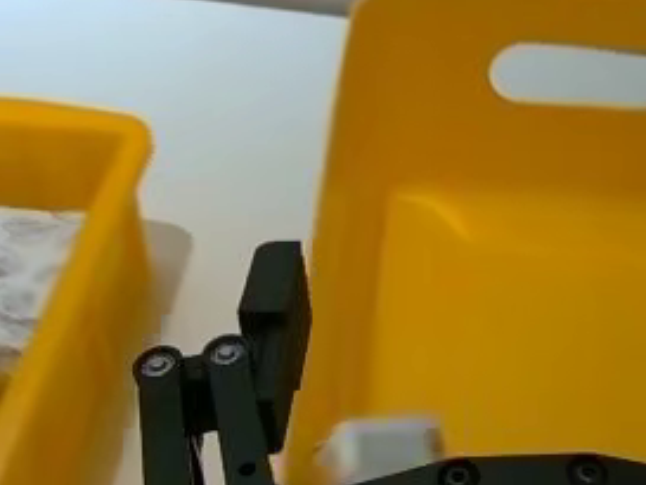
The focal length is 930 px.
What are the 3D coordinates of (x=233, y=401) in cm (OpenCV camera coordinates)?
(-1.3, 2.4, 14.8)

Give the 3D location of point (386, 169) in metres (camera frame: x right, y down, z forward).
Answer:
(0.029, -0.033, 0.412)

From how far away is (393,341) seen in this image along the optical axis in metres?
0.378

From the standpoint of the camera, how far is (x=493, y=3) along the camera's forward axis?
1.140 feet

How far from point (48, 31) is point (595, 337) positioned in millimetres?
322

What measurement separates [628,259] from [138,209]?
20.7 cm

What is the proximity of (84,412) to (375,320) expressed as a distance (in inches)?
4.43

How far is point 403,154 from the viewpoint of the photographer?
0.409m

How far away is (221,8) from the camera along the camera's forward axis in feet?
1.704

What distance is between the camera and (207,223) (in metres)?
0.422

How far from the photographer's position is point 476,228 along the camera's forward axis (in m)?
0.414

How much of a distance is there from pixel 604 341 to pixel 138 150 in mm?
197

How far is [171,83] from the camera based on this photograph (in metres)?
0.480

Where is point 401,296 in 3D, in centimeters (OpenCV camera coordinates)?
(3.3, 2.2, 39.2)

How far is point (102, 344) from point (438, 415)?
0.406 feet

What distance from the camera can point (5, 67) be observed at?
48.7 cm

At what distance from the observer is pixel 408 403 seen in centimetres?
36.1

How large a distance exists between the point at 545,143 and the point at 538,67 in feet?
0.327
